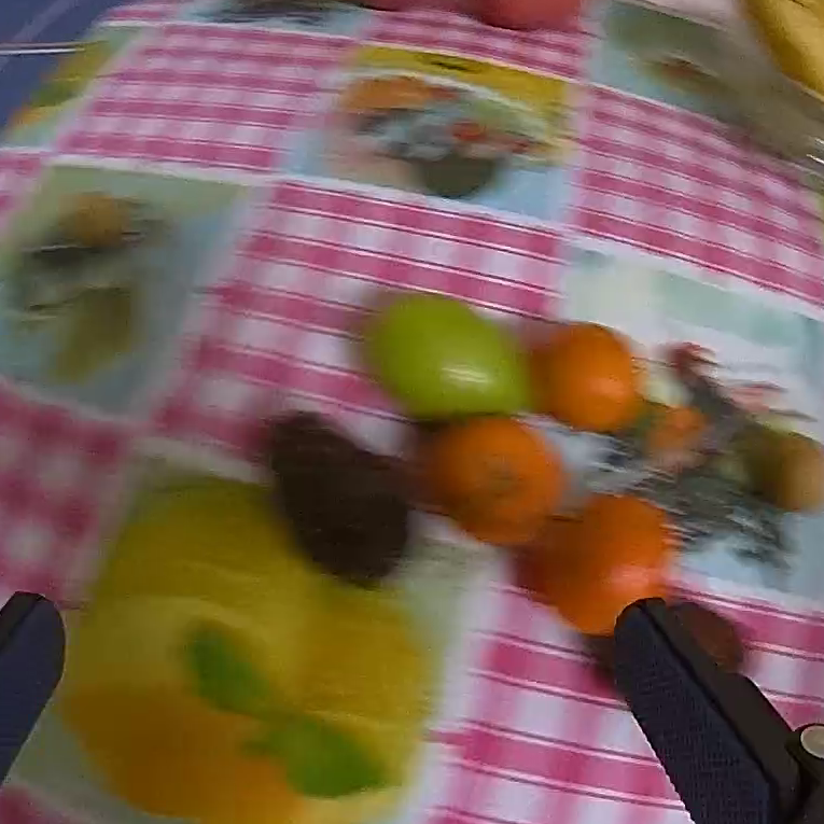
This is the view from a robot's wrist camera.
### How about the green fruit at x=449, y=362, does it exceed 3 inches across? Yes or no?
No.

